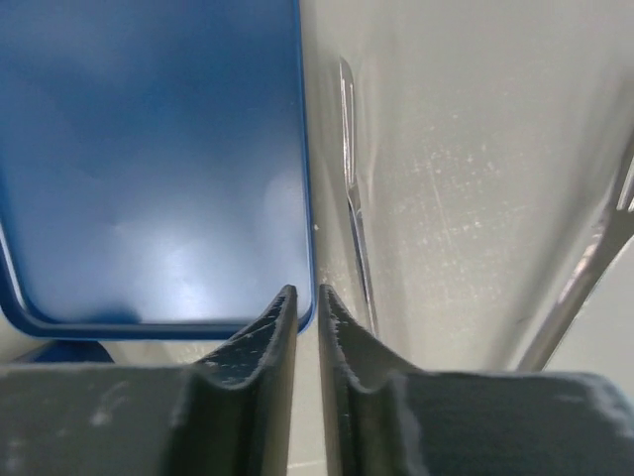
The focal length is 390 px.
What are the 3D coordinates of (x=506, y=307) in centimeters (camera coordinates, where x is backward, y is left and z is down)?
(-20.0, -9.9, 3.5)

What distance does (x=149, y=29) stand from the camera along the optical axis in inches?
7.17

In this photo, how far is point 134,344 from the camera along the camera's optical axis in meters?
0.23

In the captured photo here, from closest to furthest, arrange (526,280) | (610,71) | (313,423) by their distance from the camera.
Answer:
(610,71) → (526,280) → (313,423)

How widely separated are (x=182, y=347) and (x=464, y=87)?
0.20 metres

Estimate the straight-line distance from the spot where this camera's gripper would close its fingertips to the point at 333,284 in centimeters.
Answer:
5.9

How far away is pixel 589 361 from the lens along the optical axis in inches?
8.02

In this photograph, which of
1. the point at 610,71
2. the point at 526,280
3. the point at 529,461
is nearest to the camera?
the point at 529,461

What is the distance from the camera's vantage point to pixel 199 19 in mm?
179

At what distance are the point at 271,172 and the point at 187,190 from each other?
46 millimetres

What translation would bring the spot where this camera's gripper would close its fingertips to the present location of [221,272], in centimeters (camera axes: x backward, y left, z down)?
(-6.3, 4.8, -0.3)

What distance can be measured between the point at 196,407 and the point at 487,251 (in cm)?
18.8

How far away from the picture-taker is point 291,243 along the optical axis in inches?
8.01

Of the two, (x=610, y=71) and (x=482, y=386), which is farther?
(x=610, y=71)

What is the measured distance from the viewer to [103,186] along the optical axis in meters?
0.21

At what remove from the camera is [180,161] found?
19.8 cm

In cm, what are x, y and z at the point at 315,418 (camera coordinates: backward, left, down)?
(-23.2, 0.1, 10.7)

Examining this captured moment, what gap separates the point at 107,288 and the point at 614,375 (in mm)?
284

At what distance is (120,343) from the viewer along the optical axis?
0.23 metres

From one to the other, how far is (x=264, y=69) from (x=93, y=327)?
0.18 m

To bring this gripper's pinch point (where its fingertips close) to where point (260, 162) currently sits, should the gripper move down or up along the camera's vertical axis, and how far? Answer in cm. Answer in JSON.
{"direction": "up", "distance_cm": 6.0}

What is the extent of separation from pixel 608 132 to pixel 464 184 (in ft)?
0.22

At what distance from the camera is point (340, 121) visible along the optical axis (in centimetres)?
18.5

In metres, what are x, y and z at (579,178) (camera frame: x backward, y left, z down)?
(-0.180, -0.123, -0.030)

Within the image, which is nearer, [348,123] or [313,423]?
[348,123]

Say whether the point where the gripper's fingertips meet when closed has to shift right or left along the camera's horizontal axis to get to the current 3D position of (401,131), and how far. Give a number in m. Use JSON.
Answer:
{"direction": "right", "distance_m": 0.044}

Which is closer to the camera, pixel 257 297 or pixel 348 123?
pixel 348 123
